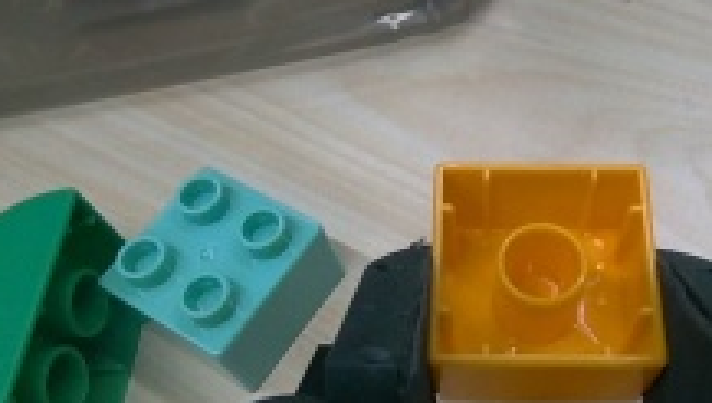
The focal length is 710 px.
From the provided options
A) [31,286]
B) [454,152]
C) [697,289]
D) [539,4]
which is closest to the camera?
[697,289]

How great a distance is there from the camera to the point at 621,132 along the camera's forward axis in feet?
0.528

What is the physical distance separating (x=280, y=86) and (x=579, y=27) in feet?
0.259

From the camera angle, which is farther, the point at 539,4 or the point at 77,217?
the point at 539,4

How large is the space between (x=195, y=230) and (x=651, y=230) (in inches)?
3.45

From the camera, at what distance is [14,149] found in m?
0.198

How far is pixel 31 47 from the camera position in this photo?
0.209 metres

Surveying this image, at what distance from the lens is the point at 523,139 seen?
0.166 metres

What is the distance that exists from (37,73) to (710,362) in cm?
17.9

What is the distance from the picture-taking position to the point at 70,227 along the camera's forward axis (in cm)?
14.0

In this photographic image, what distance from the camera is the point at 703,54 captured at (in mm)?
169

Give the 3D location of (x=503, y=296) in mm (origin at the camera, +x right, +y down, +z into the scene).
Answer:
(20, 13, 94)

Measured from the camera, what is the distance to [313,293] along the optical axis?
0.482 ft

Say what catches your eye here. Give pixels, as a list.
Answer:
- orange block [546, 286]

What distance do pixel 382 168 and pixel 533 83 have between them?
44mm

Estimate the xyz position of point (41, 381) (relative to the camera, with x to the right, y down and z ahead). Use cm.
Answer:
(-5.2, 3.1, 12.8)

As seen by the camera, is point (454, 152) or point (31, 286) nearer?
point (31, 286)

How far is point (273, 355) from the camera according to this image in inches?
5.66
